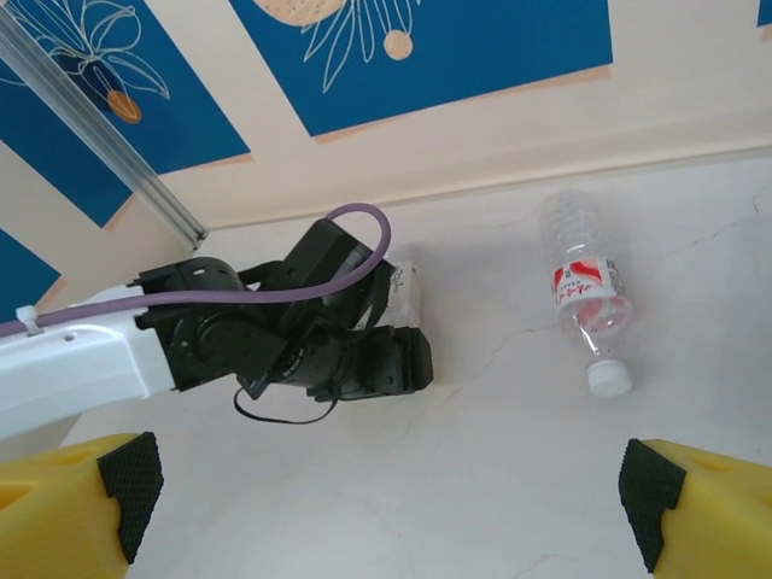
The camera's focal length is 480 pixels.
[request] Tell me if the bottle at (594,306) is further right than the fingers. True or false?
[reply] true
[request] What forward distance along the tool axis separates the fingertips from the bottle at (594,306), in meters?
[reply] 0.290 m
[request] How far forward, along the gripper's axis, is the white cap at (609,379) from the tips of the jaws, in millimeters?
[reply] 237 mm
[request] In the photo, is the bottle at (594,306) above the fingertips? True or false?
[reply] true
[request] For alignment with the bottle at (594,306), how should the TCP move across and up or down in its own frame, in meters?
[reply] right 0.177 m, down 0.124 m
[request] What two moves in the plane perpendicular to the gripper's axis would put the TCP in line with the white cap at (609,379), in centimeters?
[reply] right 17.7 cm, down 16.1 cm
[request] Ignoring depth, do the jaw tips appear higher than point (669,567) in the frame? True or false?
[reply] true
